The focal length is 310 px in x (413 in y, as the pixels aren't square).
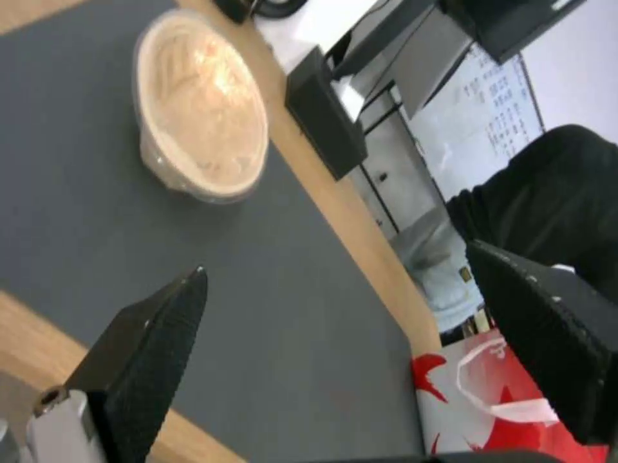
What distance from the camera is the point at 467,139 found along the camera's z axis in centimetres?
266.2

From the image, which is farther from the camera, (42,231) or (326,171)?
(326,171)

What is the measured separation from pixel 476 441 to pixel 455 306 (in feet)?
2.535

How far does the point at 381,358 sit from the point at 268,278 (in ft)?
1.081

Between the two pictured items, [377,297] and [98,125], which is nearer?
[98,125]

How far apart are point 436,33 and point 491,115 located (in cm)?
128.2

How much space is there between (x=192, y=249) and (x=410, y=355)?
24.80 inches

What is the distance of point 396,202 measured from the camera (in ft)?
10.357

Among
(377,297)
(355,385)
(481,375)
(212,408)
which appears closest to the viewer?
(212,408)

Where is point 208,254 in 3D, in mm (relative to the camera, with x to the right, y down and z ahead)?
(-101, 15, 319)

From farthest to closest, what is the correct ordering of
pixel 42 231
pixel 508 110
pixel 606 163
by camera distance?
pixel 508 110
pixel 606 163
pixel 42 231

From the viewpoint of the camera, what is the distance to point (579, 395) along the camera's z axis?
75 millimetres

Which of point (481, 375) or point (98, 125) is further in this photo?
point (481, 375)

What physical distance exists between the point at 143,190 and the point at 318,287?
0.947 ft

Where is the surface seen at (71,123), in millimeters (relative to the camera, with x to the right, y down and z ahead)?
(-187, -66, 247)

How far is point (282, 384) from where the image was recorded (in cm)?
34.4

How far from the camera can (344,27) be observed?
70.4 centimetres

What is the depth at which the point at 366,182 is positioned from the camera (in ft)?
10.187

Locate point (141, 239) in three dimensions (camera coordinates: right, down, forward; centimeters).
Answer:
(-13.8, 0.3, 26.1)

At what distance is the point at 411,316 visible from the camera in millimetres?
905

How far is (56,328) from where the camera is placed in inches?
7.43

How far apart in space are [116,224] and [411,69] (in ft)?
5.904

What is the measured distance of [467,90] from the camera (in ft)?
8.157
